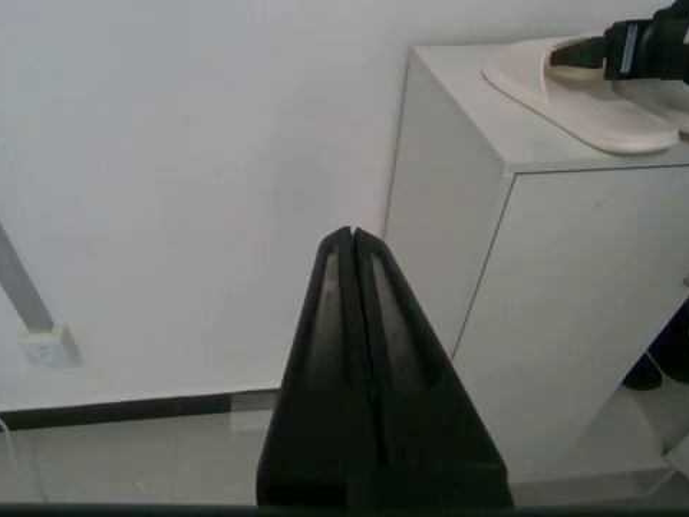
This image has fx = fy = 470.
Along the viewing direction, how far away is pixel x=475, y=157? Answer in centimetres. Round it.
The depth is 43 cm.
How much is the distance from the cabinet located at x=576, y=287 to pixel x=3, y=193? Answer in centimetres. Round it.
Approximately 73 cm.
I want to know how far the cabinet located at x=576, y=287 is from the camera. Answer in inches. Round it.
That's 19 in.
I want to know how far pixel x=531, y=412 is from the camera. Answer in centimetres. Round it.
I'd say 66 cm.
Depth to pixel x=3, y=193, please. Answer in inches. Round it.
24 in, roughly.
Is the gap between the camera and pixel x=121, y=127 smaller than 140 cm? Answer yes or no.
Yes.
